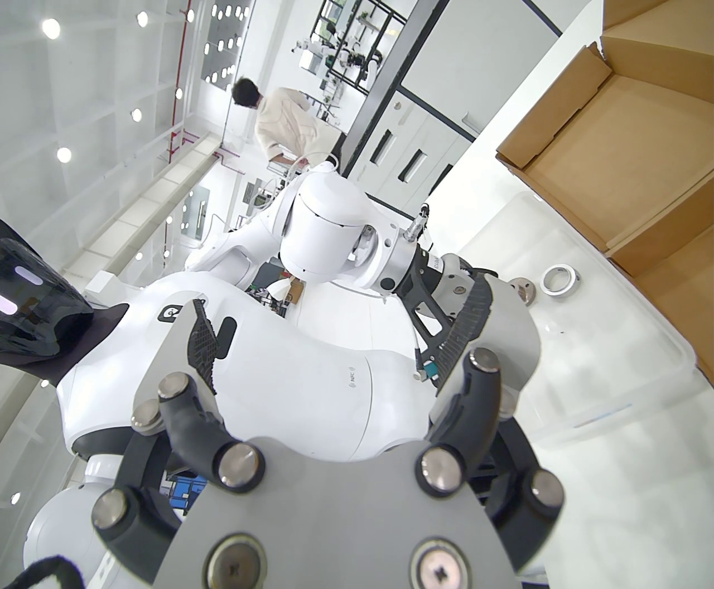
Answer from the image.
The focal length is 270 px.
In the comparison between the surface at x=155, y=67 and the surface at x=72, y=352, the closer to the camera is the surface at x=72, y=352.
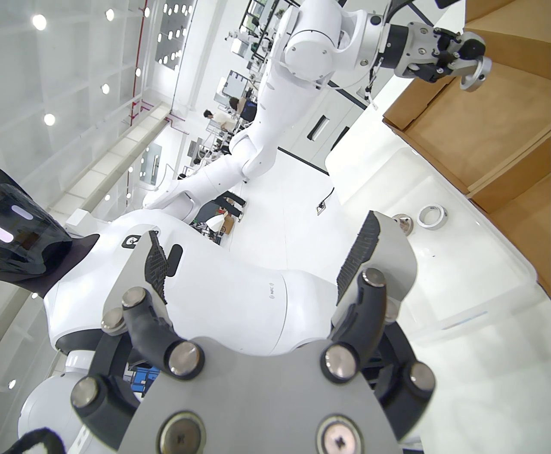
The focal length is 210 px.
In the comparison between the surface at x=112, y=5 and the surface at x=112, y=241, the closer to the camera is the surface at x=112, y=241.
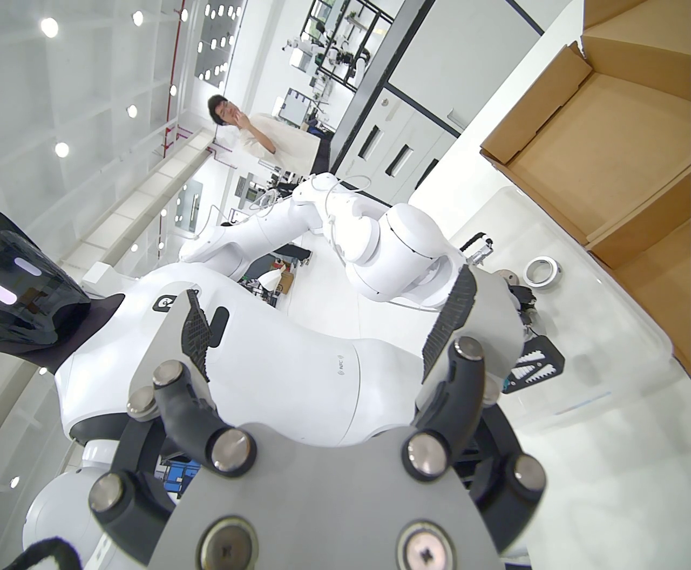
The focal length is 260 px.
In the comparison between the surface at x=505, y=150 and the surface at x=427, y=243, the closer to the camera is the surface at x=427, y=243.
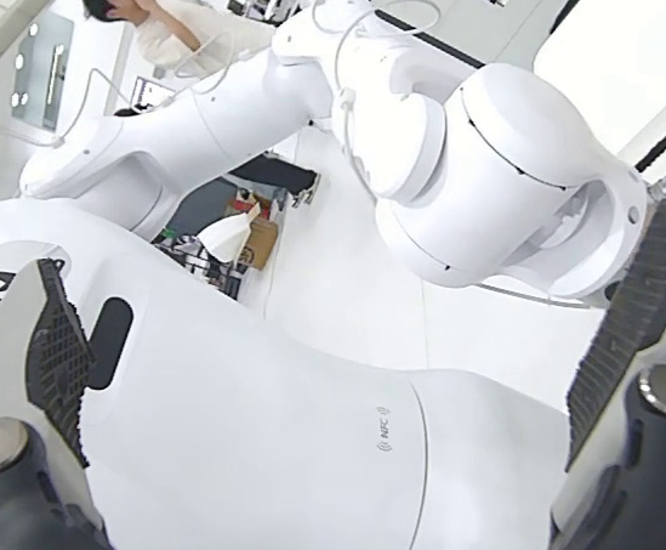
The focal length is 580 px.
In the comparison between the surface at x=329, y=294 and the surface at x=388, y=516, the closer to the camera is the surface at x=388, y=516.
